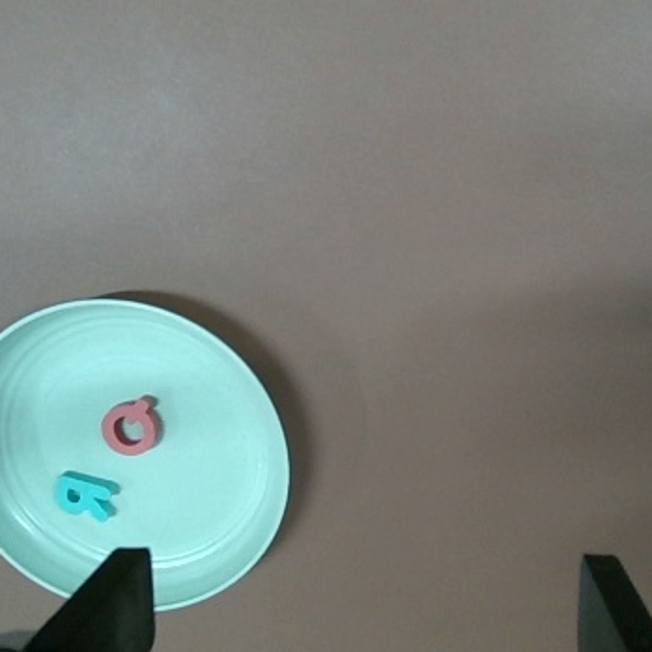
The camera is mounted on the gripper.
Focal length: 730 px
If the gripper slid straight sideways into the teal letter seen at <86, 497>, which side of the teal letter seen at <86, 497>, as the camera sees it, would not take the hit, left or right? -> Left.
If the photo were rotated a quarter turn clockwise, would the red letter seen at <127, 423> end up nearer the top or bottom? -> Top.
Which side of the photo is the red letter seen at <127, 423> on, right or left? -> Left.
Which vertical rule-of-thirds line is the mint plate seen at <14, 400> nearer to: left or right? -> Left.
